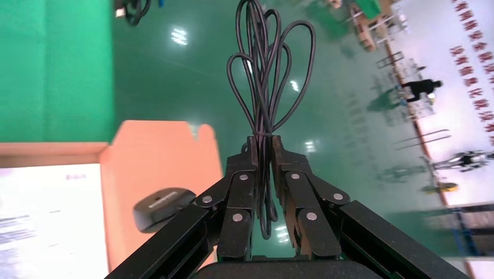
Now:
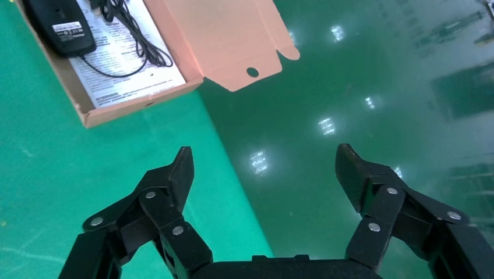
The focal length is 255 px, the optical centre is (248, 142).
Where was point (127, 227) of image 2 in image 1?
on the gripper
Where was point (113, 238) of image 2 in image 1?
on the gripper
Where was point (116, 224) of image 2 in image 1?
on the gripper
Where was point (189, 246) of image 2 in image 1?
on the gripper
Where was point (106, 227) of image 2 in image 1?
on the gripper
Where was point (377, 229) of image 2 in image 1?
on the gripper
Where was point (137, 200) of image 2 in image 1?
on the gripper
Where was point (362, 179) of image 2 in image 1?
on the gripper
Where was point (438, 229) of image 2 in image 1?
on the gripper
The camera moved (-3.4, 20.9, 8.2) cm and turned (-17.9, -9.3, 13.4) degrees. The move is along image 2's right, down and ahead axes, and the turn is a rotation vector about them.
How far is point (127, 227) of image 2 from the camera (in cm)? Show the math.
Same point in image 1: it moves with the camera, so can't triangulate
Estimated depth ≈ 9.7 cm
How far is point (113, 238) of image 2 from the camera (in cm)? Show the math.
Same point in image 1: it moves with the camera, so can't triangulate
Estimated depth ≈ 9.2 cm
